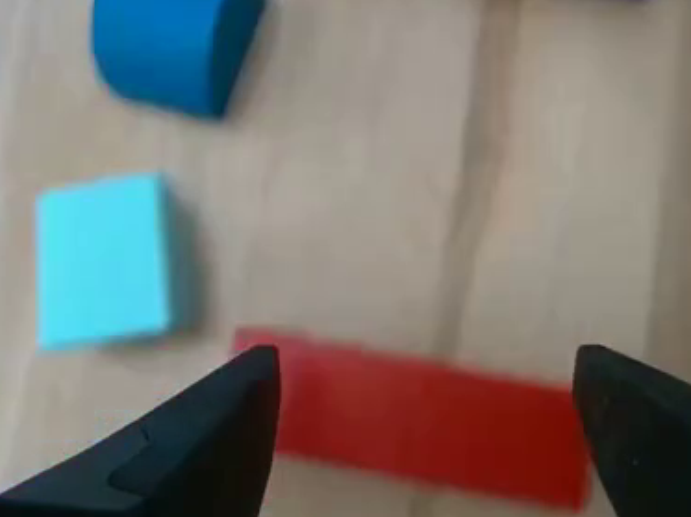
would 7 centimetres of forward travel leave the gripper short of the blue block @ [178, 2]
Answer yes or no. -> No
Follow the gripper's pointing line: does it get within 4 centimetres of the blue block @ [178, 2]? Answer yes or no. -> No
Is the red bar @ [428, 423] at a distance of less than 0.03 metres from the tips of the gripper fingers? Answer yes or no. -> Yes
